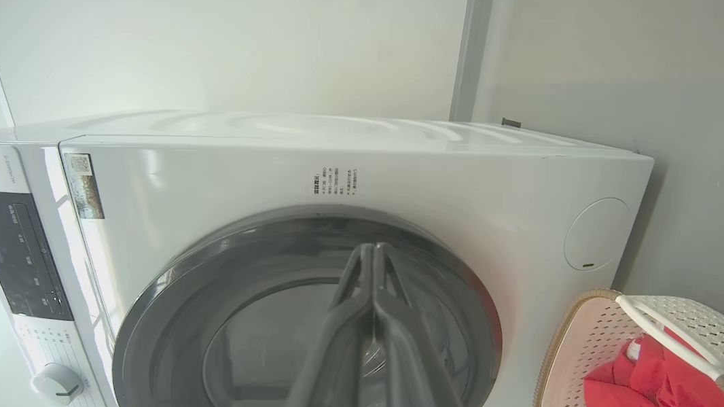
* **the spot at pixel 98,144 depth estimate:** 357 millimetres
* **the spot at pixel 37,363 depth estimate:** 464 millimetres
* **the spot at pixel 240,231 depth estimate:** 364 millimetres
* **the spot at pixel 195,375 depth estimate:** 422 millimetres
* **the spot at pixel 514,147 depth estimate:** 458 millimetres
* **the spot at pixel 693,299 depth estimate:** 381 millimetres
